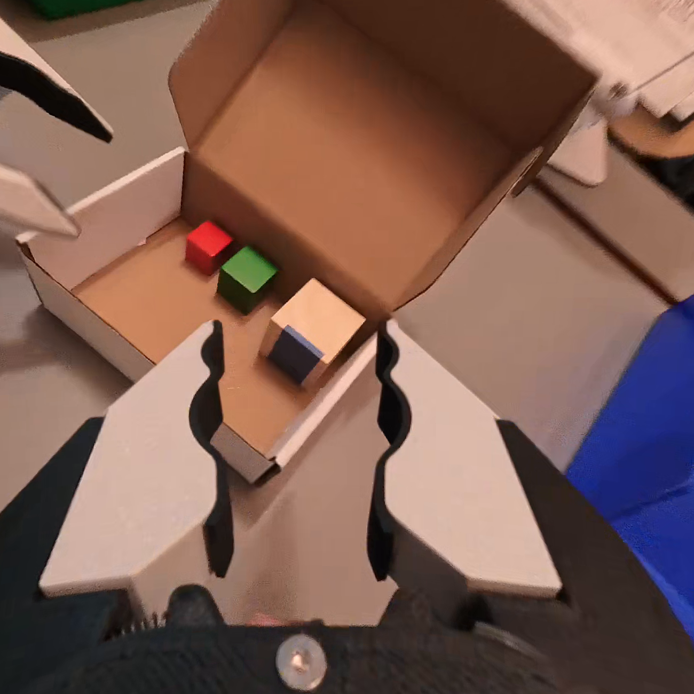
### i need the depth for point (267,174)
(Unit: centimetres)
That's 23.6 cm.

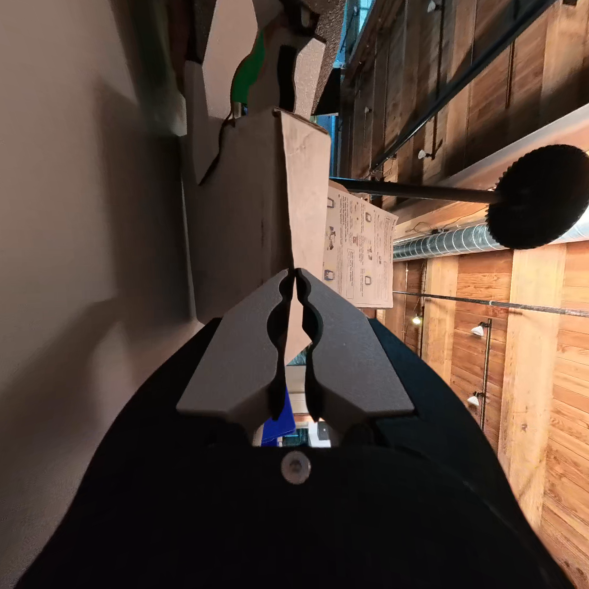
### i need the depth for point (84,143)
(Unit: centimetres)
That's 9.0 cm.

